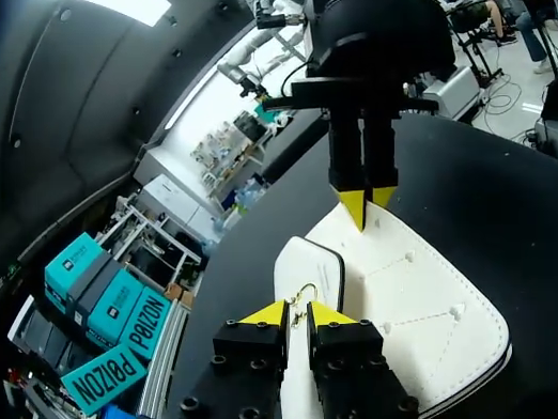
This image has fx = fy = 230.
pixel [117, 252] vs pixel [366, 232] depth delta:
97.2 inches.
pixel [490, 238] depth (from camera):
4.3 inches.
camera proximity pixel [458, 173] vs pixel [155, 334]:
Pixel [458, 173].
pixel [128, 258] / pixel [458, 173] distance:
142.7 inches.
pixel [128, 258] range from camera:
109.0 inches.
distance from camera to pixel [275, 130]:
77.6 inches.
